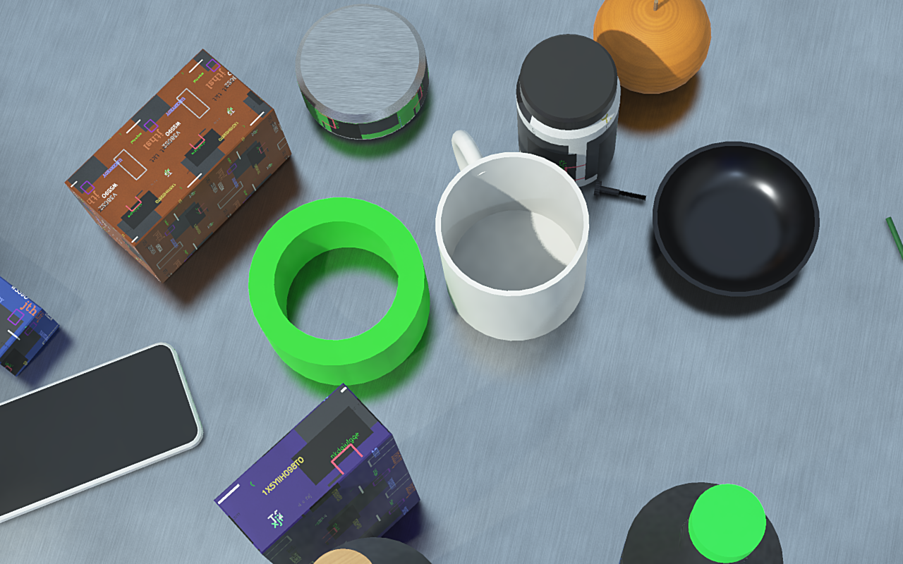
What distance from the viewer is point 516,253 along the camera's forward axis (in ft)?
3.290

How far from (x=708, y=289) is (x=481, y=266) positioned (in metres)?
0.143

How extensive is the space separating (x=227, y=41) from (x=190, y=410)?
258 millimetres

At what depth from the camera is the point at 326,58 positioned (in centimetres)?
101.9

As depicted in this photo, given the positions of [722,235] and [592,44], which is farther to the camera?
[722,235]

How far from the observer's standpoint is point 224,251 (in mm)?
1019

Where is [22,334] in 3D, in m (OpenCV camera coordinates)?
(-0.264, 0.032, 0.972)

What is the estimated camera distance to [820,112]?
40.34 inches

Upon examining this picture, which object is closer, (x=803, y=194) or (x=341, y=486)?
(x=341, y=486)

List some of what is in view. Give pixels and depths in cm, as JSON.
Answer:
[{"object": "box", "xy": [322, 484], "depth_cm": 78.2}, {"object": "can", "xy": [362, 71], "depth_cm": 101.5}]

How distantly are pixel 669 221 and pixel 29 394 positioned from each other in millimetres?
415

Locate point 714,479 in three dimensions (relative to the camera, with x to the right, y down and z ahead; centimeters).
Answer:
(15.9, 11.9, 95.5)

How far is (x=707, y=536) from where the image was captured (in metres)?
0.646

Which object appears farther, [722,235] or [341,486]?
[722,235]

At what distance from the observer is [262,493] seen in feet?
2.567

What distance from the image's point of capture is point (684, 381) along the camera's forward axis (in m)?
0.974

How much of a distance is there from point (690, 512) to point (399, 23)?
1.422ft

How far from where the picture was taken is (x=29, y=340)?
985 mm
